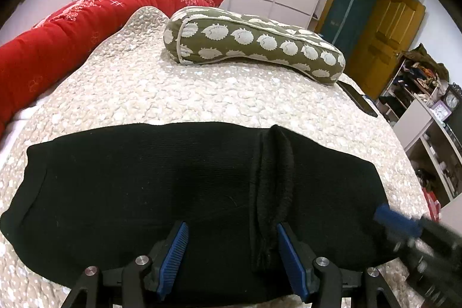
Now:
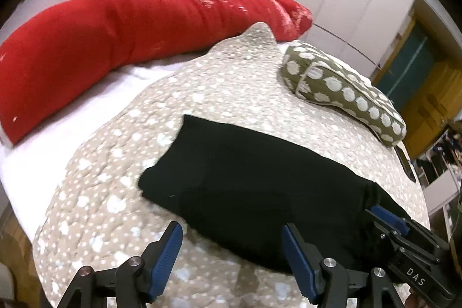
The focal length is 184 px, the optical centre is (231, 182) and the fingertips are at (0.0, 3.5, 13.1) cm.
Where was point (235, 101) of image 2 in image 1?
[93, 102]
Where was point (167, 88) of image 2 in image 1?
[34, 122]
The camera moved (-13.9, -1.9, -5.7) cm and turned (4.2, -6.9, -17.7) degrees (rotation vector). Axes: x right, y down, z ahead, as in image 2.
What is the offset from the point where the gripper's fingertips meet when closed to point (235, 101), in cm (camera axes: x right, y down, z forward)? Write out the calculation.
In image 1: (93, 102)
Lens distortion: too large to triangulate
Depth ≈ 27.7 cm
Right of the camera ≈ 0.8 cm
Down from the camera ≈ -13.1 cm
Offset = (right, down, depth) - fingertips = (0.8, -13.1, 27.7) - (0.0, 3.5, 13.1) = (0.8, -16.6, 14.6) cm
Between the fingers? no
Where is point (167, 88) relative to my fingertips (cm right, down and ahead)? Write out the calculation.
In image 1: (34, 122)
Lens distortion: too large to triangulate
Depth ≈ 23.5 cm
Right of the camera ≈ -9.4 cm
Down from the camera ≈ -13.9 cm
Offset = (right, down, depth) - fingertips = (-9.4, -13.9, 23.5) - (0.0, 3.5, 13.1) = (-9.4, -17.4, 10.4) cm
Between the fingers? no
